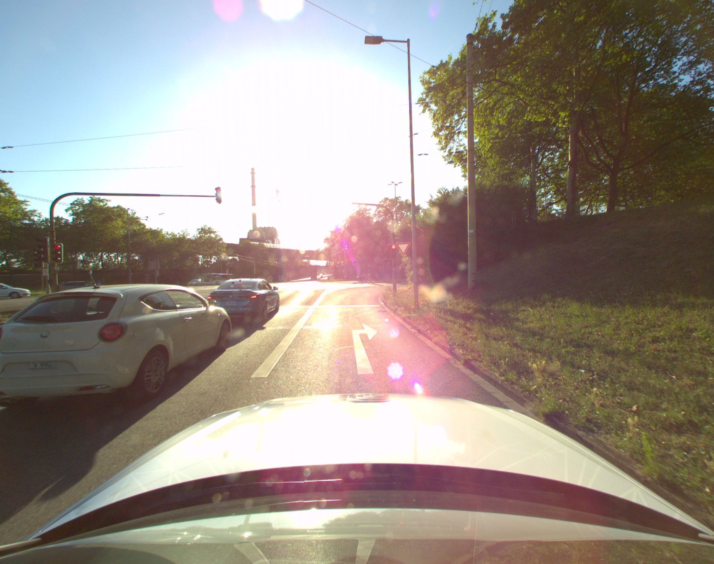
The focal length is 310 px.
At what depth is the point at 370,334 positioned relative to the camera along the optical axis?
7889mm

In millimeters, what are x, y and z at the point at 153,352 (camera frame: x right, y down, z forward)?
(-2608, 892, 4020)

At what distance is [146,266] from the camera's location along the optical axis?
6807 cm

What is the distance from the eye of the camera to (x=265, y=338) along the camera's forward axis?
7669 mm

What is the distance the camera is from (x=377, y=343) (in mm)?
6809

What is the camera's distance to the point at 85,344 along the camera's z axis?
11.5 feet

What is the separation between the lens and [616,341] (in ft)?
16.9

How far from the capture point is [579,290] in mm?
8308

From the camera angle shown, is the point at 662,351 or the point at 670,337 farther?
the point at 670,337

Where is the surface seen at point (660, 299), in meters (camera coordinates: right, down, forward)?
(6.07, 0.33, 6.12)

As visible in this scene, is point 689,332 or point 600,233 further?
point 600,233

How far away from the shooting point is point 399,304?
12216mm

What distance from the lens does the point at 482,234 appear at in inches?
689

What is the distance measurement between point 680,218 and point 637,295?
6438mm

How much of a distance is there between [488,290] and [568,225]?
27.3ft

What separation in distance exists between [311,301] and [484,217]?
10471 millimetres

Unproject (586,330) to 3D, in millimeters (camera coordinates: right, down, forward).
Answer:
(4367, 903, 5842)

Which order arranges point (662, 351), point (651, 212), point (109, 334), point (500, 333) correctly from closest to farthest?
point (109, 334) → point (662, 351) → point (500, 333) → point (651, 212)

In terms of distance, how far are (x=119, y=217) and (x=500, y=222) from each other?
74.3 m

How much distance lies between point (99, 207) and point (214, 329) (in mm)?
75467

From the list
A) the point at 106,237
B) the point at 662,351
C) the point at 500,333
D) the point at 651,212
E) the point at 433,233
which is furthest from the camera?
the point at 106,237

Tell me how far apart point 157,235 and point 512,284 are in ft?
268

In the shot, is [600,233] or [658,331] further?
[600,233]
